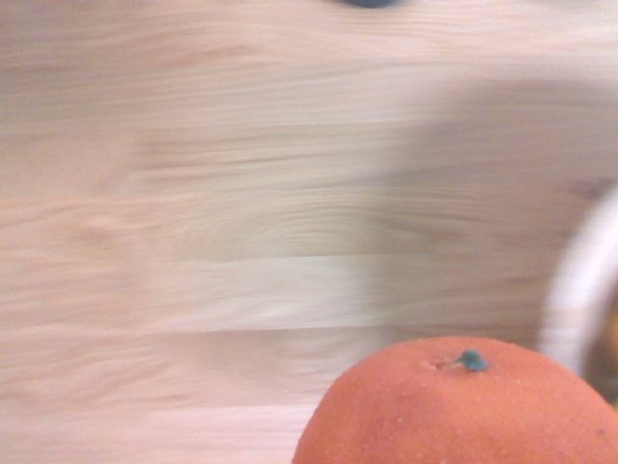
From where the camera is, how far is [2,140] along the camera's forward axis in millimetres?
346
